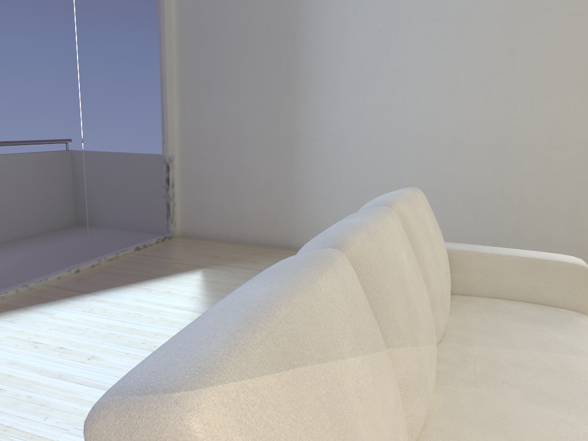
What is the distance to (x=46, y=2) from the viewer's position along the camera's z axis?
128 inches

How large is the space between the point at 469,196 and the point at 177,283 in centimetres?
225

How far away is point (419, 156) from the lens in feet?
13.0

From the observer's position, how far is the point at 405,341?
3.81ft

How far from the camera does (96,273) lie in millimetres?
3656

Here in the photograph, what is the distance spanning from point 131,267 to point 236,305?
129 inches

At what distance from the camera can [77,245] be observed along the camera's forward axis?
12.1 feet

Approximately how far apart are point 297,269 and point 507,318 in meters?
1.35

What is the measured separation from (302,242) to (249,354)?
151 inches

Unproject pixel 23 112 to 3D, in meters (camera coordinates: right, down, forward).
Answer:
(-1.68, -0.67, 3.17)

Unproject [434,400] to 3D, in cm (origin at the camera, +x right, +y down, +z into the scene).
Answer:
(38, 48, 136)

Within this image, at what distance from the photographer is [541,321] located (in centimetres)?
191

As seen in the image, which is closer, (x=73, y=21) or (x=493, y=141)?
(x=73, y=21)

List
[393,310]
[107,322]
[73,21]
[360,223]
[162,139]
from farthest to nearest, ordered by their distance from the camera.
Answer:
[162,139], [73,21], [107,322], [360,223], [393,310]

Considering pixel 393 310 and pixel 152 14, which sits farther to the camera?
pixel 152 14

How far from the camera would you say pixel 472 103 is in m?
3.76

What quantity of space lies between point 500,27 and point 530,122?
2.30 feet

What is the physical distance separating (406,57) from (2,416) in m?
3.39

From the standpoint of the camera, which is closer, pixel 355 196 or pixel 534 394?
pixel 534 394

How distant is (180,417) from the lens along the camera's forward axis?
503 mm

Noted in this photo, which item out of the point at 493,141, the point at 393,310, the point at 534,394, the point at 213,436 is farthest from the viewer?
the point at 493,141

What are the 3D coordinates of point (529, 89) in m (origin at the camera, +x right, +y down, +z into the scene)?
(1.67, -0.93, 3.61)

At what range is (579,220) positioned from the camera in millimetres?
3647
